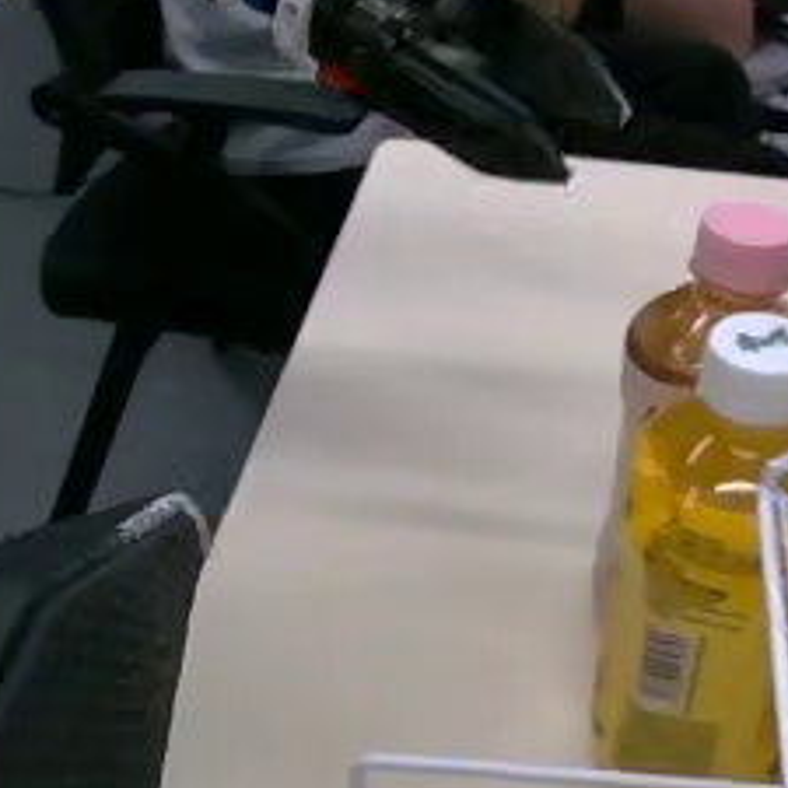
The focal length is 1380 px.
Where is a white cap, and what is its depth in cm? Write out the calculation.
Position in the image: (761, 358)
Opposite edges: (755, 426), (764, 314)
Size in pixels = sqrt((764 - 755)^2 + (426 - 314)^2) = 112 px
Actual size ≈ 3.1 cm
Distance = focal length * actual size / size in pixels = 1380 * 3.1 / 112 = 38.2 cm
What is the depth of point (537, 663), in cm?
46.1
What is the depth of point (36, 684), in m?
0.071
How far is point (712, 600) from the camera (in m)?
0.372
